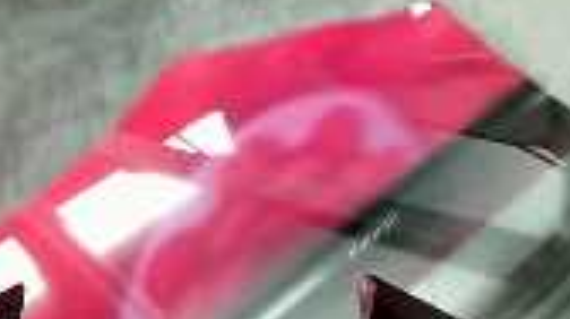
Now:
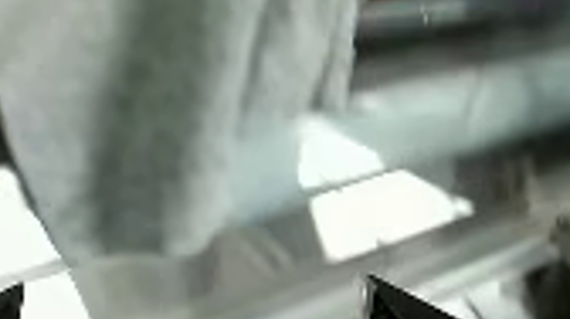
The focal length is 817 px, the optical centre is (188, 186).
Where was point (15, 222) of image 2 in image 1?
out of view
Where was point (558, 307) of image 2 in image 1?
out of view
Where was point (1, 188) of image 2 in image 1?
out of view
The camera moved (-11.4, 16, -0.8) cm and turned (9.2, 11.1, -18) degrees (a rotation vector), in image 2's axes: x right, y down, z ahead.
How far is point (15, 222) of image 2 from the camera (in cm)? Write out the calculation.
Match in image 1: out of view, so can't triangulate
Estimated depth ≈ 24.2 cm
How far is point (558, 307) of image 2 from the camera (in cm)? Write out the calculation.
Match in image 1: out of view, so can't triangulate
Estimated depth ≈ 53.1 cm
